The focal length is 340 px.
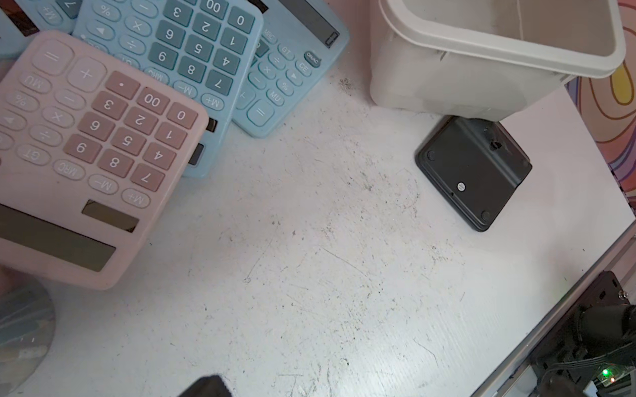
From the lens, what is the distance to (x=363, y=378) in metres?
0.301

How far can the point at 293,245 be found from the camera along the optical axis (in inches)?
12.58

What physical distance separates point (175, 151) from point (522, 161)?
15.23 inches

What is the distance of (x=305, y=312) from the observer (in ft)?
1.000

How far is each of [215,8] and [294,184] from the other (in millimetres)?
149

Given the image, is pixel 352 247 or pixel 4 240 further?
pixel 352 247

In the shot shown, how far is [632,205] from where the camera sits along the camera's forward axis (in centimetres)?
52.6

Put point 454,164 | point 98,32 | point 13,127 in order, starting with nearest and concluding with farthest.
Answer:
point 13,127 < point 98,32 < point 454,164

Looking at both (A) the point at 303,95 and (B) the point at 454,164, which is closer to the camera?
(A) the point at 303,95

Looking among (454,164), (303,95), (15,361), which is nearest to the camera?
(15,361)

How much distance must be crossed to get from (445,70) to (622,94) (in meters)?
0.443

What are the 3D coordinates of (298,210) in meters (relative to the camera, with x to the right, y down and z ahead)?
(-0.015, 0.010, 0.330)

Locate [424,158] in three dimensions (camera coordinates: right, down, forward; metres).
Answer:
(0.124, -0.044, 0.377)

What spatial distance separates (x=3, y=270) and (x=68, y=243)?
34 mm

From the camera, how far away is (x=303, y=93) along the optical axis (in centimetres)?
34.3

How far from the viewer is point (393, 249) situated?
0.344 m

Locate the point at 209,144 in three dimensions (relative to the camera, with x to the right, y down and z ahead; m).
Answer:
(-0.087, -0.042, 0.306)

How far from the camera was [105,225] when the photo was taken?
0.866ft

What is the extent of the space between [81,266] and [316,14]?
0.285 metres

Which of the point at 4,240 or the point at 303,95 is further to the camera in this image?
the point at 303,95

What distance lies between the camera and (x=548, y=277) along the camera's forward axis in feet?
1.270

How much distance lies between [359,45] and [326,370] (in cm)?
33.4

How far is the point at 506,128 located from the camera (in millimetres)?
439
